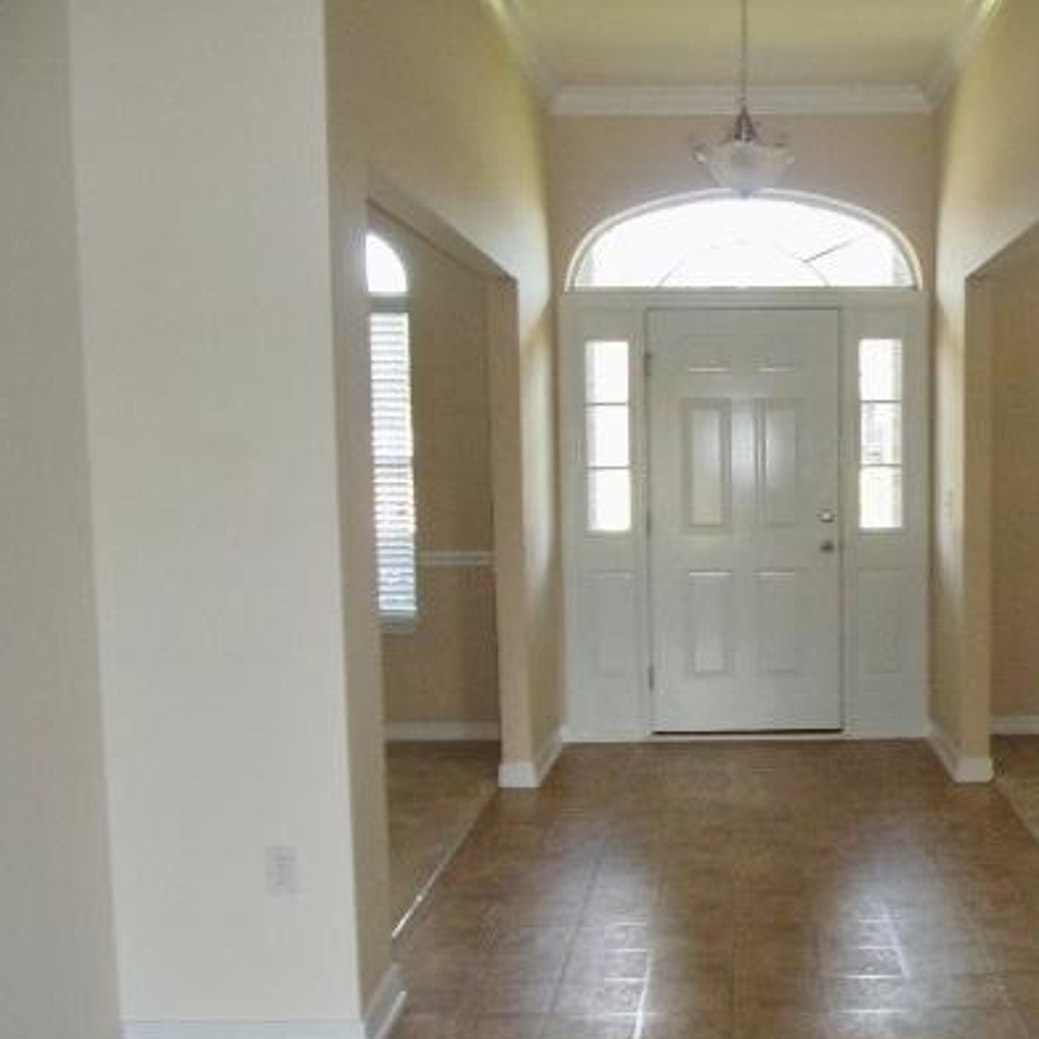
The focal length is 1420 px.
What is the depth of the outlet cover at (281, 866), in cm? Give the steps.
Opposite edges: (282, 844), (282, 895)
True size ≈ 11.7 cm
Size in pixels = 895 - 844 = 51 px
Distance = focal length * true size / size in pixels = 1420 * 11.7 / 51 = 325.8 cm
